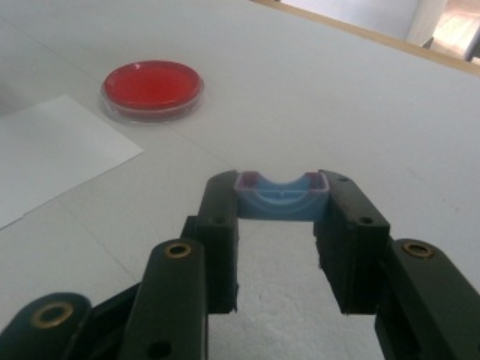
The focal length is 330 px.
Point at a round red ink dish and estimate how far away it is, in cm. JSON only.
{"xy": [152, 89], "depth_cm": 25.7}
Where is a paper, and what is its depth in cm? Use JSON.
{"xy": [18, 159], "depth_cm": 20.6}
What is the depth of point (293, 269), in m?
0.16
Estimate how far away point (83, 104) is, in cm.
25.8
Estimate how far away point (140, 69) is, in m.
0.28
